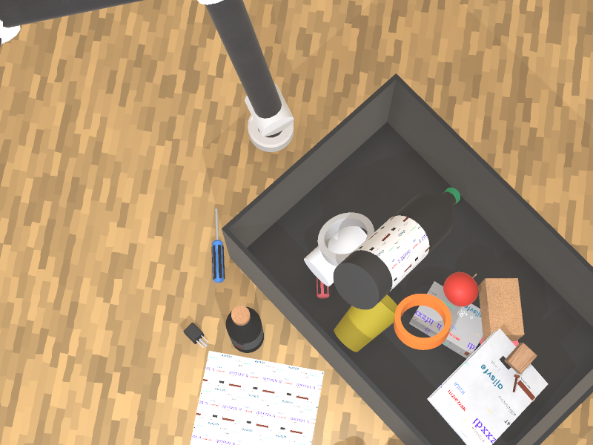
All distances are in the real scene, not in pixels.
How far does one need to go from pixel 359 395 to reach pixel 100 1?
871mm

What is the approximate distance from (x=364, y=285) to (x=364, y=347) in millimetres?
267

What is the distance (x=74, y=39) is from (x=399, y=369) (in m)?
0.882

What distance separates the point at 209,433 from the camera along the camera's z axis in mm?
2015

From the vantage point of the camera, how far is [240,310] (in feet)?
6.020

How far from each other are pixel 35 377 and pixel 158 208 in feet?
1.236

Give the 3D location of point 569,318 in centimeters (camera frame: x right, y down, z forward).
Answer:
(49.2, 17.3, 205.8)

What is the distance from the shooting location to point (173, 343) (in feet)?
6.741

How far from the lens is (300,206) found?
2113 mm

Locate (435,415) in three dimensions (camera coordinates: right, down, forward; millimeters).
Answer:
(245, 341, 2017)

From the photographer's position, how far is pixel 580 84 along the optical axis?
217.2cm

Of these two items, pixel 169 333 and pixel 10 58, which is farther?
pixel 10 58

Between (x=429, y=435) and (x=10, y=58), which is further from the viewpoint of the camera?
(x=10, y=58)

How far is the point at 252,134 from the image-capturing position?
2.115 meters

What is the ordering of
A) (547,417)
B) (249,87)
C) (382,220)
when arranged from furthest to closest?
1. (382,220)
2. (547,417)
3. (249,87)

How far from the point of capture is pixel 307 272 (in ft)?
6.832

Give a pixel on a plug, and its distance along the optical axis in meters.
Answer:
(195, 334), 2.020 meters

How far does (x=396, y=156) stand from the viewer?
2.136 meters
